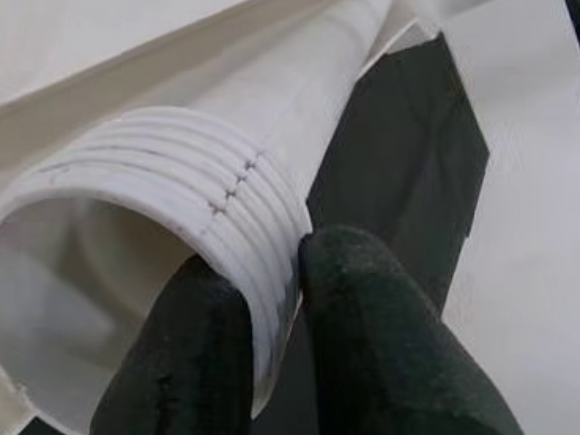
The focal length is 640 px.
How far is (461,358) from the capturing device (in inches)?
2.73

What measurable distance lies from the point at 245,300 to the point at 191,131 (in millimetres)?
30

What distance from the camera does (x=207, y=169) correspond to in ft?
0.295

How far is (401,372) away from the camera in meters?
0.065

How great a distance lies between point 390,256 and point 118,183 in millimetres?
38

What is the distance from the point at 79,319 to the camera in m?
0.107

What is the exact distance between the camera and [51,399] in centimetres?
10.0

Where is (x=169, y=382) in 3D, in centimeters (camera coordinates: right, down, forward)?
(-1.2, 1.7, 6.5)

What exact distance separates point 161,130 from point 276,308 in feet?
0.104

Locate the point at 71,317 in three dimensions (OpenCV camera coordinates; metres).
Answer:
(-0.037, 0.017, 0.107)

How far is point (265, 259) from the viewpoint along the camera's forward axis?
8.8 cm

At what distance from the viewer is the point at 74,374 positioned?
0.341 feet

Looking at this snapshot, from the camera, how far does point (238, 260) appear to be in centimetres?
8.3

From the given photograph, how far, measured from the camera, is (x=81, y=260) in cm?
10.7

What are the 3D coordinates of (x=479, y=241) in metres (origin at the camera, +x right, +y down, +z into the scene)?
(0.241, 0.031, 0.846)
